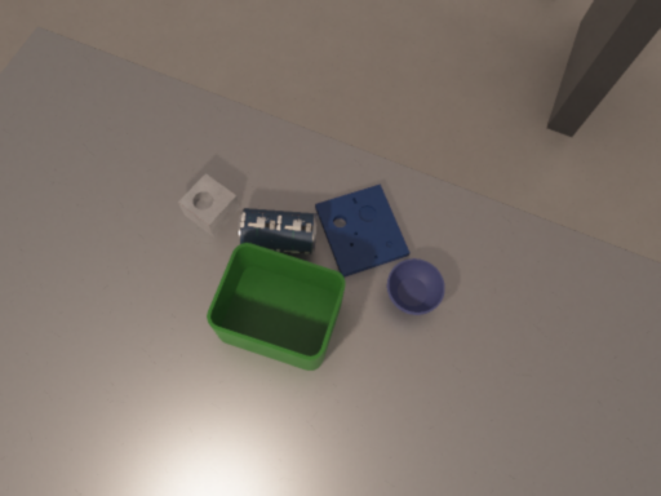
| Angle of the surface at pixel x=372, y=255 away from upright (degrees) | 89° |
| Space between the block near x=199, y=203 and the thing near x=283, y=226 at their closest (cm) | 2.0 cm |
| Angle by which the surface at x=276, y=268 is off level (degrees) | 89° |
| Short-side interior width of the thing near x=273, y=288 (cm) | 12.4 cm |
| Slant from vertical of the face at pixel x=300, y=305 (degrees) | 90° |
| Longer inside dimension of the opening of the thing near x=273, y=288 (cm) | 16.1 cm |
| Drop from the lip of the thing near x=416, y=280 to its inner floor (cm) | 3.2 cm |
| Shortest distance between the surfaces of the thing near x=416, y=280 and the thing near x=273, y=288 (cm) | 6.9 cm |
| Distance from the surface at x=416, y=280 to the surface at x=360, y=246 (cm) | 10.6 cm |
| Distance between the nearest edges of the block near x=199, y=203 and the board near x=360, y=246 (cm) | 12.7 cm |
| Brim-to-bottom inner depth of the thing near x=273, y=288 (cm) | 9.2 cm |
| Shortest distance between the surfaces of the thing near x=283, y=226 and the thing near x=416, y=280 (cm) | 12.2 cm |
